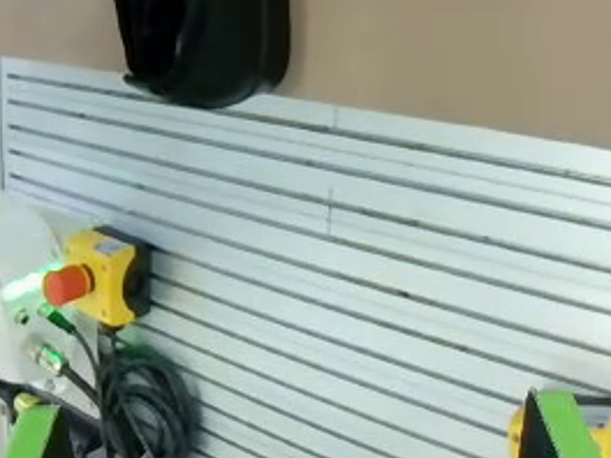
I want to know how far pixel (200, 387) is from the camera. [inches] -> 33.3 inches.
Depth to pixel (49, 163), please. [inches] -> 36.1 inches.
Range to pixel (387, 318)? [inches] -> 26.9 inches.
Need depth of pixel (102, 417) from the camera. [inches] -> 35.6 inches.
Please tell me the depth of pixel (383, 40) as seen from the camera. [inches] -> 18.4 inches.
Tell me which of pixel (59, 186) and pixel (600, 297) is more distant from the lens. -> Pixel (59, 186).
